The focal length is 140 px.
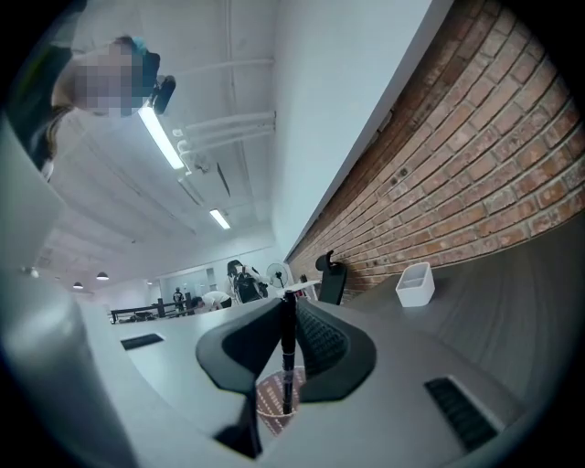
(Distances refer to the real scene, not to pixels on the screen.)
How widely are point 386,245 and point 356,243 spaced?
0.281m

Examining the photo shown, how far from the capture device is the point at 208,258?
450.6cm

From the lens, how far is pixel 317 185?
1.068 metres

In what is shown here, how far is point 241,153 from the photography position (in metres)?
2.270

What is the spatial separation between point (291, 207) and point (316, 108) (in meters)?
1.358

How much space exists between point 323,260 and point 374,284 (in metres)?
0.489

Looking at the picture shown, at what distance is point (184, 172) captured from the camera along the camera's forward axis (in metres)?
1.791

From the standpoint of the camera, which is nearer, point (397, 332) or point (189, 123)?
point (397, 332)

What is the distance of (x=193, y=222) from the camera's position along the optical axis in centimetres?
416.1

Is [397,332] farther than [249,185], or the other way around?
[249,185]

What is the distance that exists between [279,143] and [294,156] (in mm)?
560

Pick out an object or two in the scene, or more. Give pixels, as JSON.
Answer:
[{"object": "holder", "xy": [270, 402]}, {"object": "marker", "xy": [287, 352]}]

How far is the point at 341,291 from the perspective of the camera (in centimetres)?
96.3

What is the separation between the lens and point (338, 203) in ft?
3.572

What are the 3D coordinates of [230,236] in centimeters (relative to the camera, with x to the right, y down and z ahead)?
(-232.8, 15.4, 494.9)

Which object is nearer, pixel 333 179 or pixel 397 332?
pixel 397 332

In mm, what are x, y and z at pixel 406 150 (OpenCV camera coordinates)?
(507, -364, 453)

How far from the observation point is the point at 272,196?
10.651 feet
